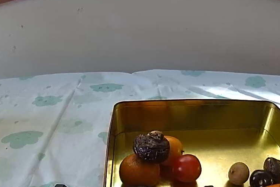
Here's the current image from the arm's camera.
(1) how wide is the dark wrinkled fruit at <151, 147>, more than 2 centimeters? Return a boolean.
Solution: True
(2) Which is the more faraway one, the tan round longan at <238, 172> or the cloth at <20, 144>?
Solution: Of the tan round longan at <238, 172> and the cloth at <20, 144>, the one sitting further away is the cloth.
